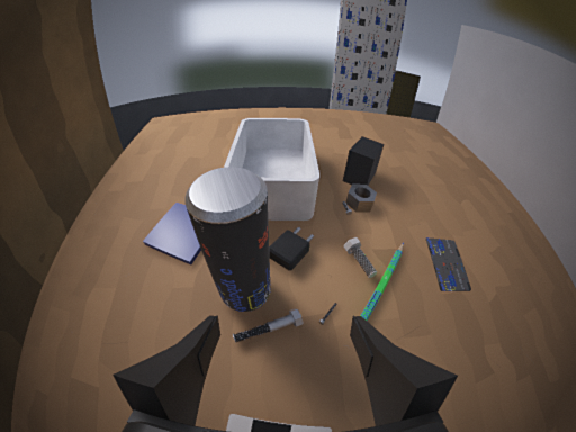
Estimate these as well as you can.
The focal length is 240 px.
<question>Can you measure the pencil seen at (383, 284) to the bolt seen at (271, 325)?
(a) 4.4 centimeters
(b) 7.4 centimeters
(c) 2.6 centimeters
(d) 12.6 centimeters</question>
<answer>d</answer>
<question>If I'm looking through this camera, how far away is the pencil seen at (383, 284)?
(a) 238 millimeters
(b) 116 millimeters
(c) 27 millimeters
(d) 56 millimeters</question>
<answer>a</answer>
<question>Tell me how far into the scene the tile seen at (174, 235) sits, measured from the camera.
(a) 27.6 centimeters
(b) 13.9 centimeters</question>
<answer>a</answer>
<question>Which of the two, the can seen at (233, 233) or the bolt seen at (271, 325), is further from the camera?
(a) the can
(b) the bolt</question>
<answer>b</answer>
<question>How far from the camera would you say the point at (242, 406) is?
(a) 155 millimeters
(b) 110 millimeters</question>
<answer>a</answer>
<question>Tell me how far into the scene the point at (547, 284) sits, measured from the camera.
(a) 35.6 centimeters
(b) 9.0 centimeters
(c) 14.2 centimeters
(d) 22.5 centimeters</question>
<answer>d</answer>
